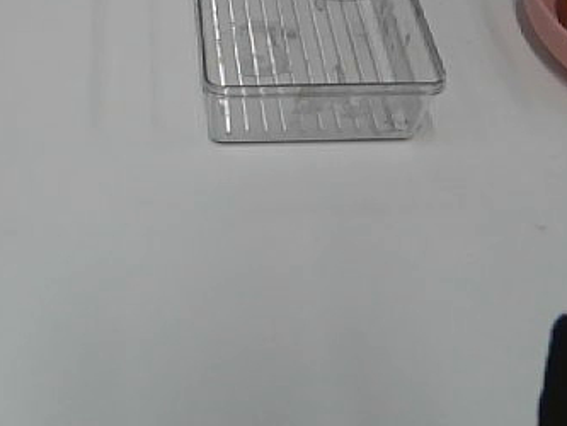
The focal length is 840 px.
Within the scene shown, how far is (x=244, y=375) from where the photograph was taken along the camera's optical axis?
39.3 cm

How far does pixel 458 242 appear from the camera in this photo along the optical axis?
1.491ft

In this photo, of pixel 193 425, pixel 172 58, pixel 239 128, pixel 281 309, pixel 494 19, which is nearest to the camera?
pixel 193 425

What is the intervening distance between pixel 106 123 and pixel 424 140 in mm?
185

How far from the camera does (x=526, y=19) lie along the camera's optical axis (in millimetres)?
574

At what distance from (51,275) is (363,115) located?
0.194m

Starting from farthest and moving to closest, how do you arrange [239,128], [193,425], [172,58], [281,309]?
[172,58], [239,128], [281,309], [193,425]

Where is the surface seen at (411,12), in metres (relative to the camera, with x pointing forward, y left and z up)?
(0.507, -0.076, 0.120)

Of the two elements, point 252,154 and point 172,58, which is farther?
point 172,58

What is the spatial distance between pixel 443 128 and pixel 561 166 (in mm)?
67

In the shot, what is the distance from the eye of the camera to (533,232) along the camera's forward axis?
0.464 m

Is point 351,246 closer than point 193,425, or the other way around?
point 193,425

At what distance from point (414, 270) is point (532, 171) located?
0.103m

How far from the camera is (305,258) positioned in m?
0.437

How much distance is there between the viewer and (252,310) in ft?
1.360

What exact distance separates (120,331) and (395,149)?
0.193 meters

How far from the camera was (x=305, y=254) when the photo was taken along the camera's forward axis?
1.439 feet

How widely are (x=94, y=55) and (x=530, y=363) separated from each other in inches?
11.86

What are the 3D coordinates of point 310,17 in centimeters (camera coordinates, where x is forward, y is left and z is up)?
(55.5, -1.8, 13.0)

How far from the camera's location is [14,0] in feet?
1.745

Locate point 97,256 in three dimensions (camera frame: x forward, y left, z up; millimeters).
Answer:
(422, 94, -22)

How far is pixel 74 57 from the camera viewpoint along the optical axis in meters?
0.506
